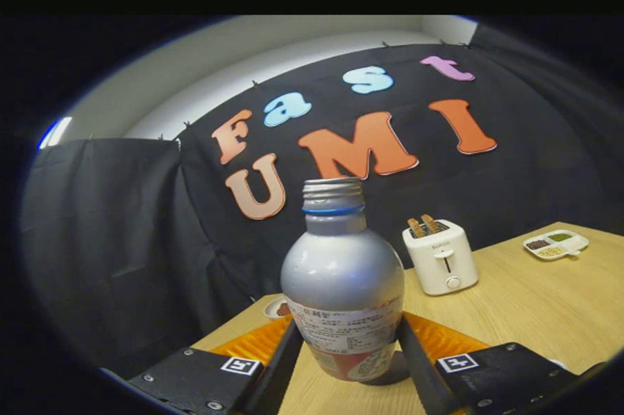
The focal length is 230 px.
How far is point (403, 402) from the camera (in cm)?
21.2
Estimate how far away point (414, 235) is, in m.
0.526
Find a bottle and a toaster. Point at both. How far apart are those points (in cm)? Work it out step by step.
Bottle: at (343, 269), depth ≈ 9.6 cm
Toaster: at (436, 242), depth ≈ 44.4 cm
Difference across the image ≈ 19.6 cm
Depth difference = 44.4 − 9.6 = 34.8 cm
Total distance = √(difference across the image² + depth difference²) = √(19.6² + 34.8²) = 39.9 cm
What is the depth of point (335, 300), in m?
0.095
